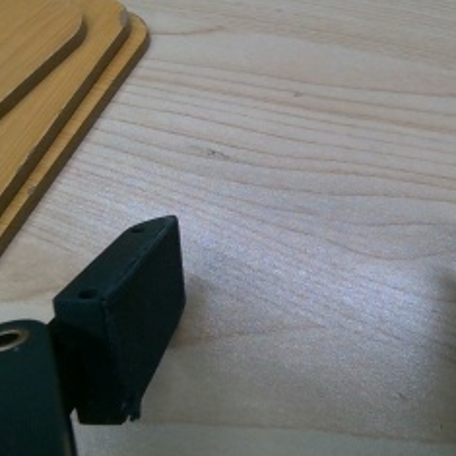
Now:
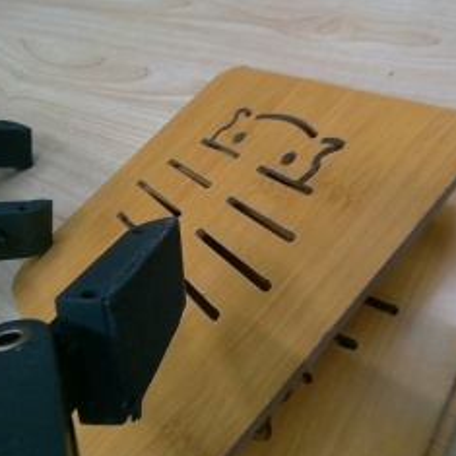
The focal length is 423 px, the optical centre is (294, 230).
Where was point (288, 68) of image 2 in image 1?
out of view
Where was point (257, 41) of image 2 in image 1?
out of view
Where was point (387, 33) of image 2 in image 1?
out of view
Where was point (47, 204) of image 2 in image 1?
out of view
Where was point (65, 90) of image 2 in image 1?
out of view
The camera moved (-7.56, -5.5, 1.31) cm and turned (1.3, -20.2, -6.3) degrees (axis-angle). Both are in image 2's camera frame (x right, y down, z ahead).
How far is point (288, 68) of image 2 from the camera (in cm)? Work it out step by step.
In image 1: out of view, so can't triangulate
Depth by eye: about 21.3 cm
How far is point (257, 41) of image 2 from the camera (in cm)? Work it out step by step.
In image 1: out of view, so can't triangulate
Depth by eye: about 23.1 cm
